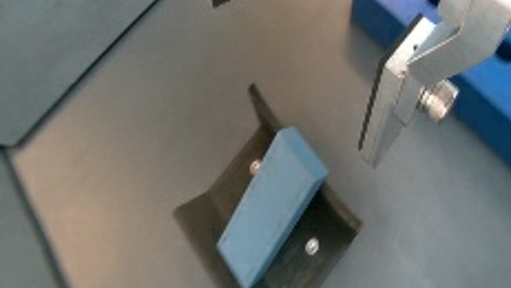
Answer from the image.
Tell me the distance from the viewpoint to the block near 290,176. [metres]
0.253 metres
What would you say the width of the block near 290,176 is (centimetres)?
4.4 centimetres
